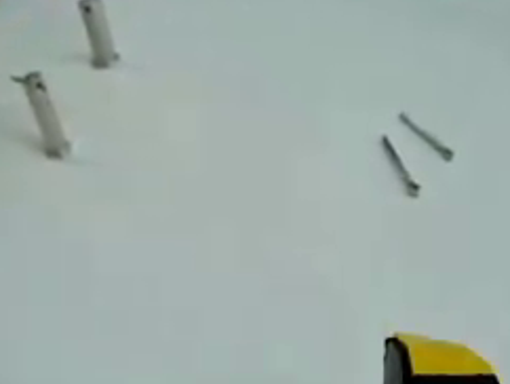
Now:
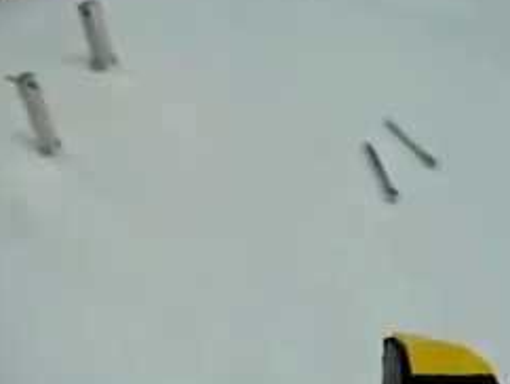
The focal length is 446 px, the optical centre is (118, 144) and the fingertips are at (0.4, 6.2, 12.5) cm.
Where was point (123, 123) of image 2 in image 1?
[131, 121]
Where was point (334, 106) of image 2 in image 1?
[337, 101]
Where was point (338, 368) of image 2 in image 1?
[343, 366]
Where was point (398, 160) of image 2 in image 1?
[414, 153]
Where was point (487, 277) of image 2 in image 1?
[503, 269]
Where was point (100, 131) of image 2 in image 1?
[104, 128]
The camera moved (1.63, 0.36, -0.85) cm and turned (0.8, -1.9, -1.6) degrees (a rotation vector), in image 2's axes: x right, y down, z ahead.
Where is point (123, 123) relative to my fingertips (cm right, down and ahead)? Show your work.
Same point in image 1: (131, 121)
Lens distortion: small
With the camera's turn undone = (131, 121) rotated by (-0.8, 1.9, 1.6) degrees = (146, 128)
Shift in x = 146 − 123 = 23 px
Pixels from centre = 146 − 118 = 28 px
Depth = (focal length × move right − pixels from centre × move ahead) / shift = (446 × 1.63 − 28 × (-0.85)) / 23 = (726.98 − (-23.8)) / 23 = 750.78 / 23 = 32.6 cm
Right of the camera = (x − centre x) × depth / focal length = (123 − 118) × 32.6 / 446 = 0.4 cm
Down from the camera = (y − centre y) × depth / focal length = (123 − 144) × 32.6 / 446 = -1.5 cm
From the fingertips = (right, down, depth) − fingertips = (0.4, -1.5, 32.6) − (0.4, 6.2, 12.5) = (0.0, -7.7, 20.1) cm
Between the fingers? no
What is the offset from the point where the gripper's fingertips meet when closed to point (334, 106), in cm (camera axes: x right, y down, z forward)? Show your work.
Same point in image 1: (337, 101)
Lens distortion: too large to triangulate
Depth ≈ 29.2 cm
Right of the camera ≈ 15.4 cm
Down from the camera ≈ -2.7 cm
From the fingertips = (right, down, depth) − fingertips = (15.4, -2.7, 29.2) − (0.4, 6.2, 12.5) = (15.0, -8.9, 16.7) cm
Between the fingers? no
